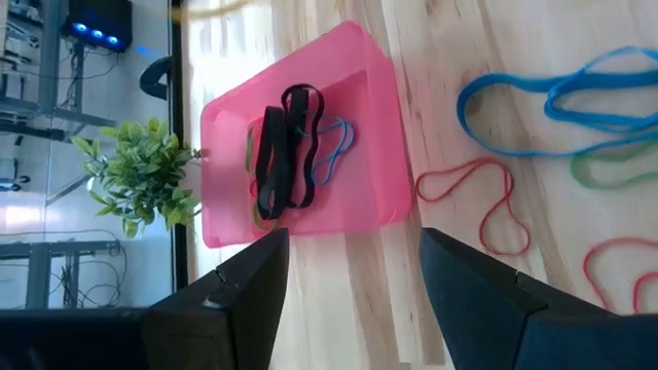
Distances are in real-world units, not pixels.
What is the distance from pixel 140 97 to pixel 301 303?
10.119 ft

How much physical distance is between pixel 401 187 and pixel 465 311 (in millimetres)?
226

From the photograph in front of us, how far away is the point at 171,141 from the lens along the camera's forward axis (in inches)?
16.75

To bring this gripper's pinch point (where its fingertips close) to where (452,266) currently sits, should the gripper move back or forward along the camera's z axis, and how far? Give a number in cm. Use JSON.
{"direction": "back", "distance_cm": 2.5}

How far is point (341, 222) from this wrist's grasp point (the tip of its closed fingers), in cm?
24.8

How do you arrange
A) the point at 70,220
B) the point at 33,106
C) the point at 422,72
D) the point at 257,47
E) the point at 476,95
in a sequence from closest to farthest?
the point at 476,95
the point at 422,72
the point at 257,47
the point at 33,106
the point at 70,220

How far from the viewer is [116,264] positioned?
279.4cm

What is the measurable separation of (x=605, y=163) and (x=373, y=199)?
184 mm

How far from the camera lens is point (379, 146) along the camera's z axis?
0.278m

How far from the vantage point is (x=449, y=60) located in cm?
30.2

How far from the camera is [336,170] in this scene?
0.368 m

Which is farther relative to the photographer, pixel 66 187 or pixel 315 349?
pixel 66 187

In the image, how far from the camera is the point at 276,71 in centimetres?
36.0

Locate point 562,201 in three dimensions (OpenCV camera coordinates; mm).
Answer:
(167, 10, 238)

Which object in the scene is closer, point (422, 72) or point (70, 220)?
point (422, 72)

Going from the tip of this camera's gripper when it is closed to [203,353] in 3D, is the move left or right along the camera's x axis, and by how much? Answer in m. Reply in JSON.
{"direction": "left", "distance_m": 0.029}

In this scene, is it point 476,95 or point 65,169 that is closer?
point 476,95

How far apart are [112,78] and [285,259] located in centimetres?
397.2

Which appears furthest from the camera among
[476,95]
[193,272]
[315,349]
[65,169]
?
[65,169]

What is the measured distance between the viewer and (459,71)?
296 millimetres

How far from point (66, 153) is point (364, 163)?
4296mm

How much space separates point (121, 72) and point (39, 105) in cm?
72.0

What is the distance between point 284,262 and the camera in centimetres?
9.6

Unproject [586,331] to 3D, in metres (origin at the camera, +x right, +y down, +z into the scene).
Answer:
(0.037, 0.021, 0.047)

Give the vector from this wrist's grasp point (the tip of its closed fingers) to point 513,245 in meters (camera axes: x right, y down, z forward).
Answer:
(0.130, 0.025, 0.145)

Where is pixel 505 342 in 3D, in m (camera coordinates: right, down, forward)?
(0.034, 0.031, 0.065)

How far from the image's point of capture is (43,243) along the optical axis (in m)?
2.514
